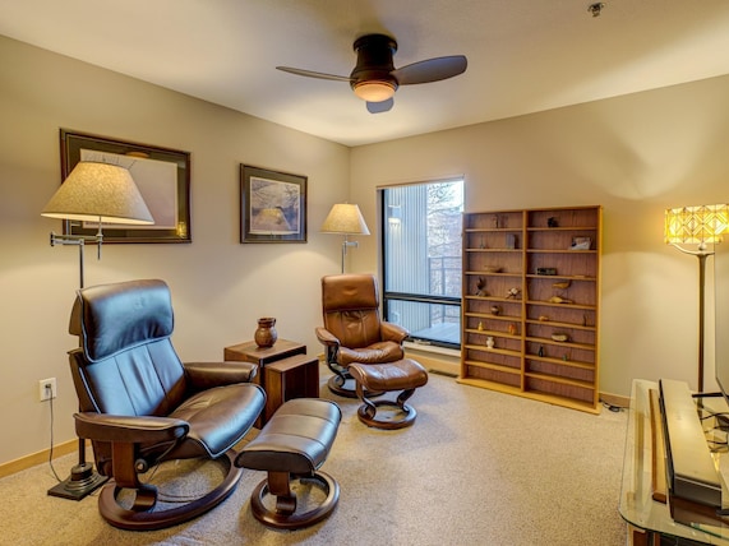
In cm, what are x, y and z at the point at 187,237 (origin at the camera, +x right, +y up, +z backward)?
(-142, 28, -301)

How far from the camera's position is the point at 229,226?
335 centimetres

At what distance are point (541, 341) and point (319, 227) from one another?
2497mm

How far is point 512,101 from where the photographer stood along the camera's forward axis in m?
3.26

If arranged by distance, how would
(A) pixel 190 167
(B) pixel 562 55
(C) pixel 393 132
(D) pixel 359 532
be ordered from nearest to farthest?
1. (D) pixel 359 532
2. (B) pixel 562 55
3. (A) pixel 190 167
4. (C) pixel 393 132

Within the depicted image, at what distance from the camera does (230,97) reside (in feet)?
10.1

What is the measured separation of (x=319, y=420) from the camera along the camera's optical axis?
80.4 inches

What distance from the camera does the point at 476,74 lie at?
8.95 feet

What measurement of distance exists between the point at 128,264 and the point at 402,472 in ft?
7.54

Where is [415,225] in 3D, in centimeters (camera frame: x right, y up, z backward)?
(57, 55, -445)

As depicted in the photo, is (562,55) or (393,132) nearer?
(562,55)

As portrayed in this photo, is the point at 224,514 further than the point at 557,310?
No

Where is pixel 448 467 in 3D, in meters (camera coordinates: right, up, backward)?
(0.50, -1.18, -2.36)

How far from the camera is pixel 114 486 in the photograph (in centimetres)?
200

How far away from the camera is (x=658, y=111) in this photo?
306cm

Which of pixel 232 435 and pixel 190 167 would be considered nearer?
pixel 232 435

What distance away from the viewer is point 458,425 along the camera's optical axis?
291 cm

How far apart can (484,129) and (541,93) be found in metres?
0.73

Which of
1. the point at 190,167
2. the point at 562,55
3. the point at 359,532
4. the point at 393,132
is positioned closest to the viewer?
the point at 359,532

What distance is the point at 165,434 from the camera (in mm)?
1620

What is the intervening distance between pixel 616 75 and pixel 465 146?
4.45 feet

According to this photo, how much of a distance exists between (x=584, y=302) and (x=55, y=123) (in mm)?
4097

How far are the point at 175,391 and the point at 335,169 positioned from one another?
3.05 m
